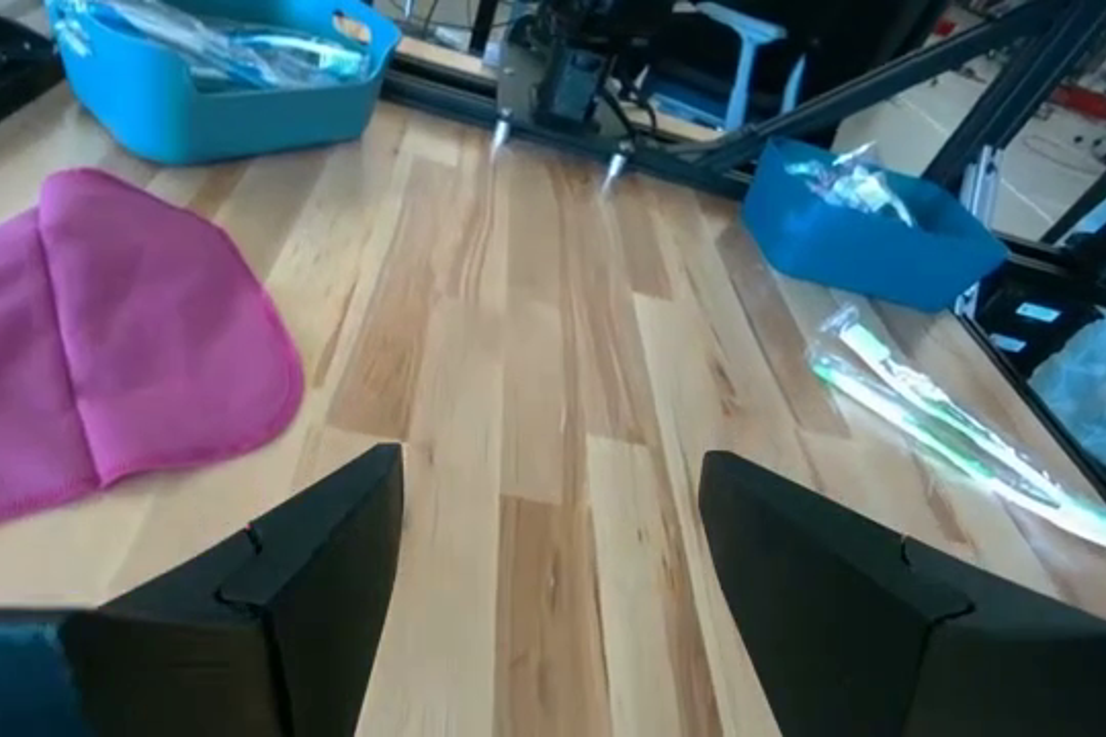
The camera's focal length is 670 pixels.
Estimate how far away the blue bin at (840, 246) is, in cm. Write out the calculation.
Real span ≈ 19.7 cm
Opposite edges: (749, 194), (989, 269)
Span in pixels = √((989 − 749)² + (269 − 194)²) = 251 px
Depth = focal length × real span / span in pixels = 670 × 19.7 / 251 = 52.6 cm
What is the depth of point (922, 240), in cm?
51.0
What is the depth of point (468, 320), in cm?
38.3
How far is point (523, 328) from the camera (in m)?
0.39
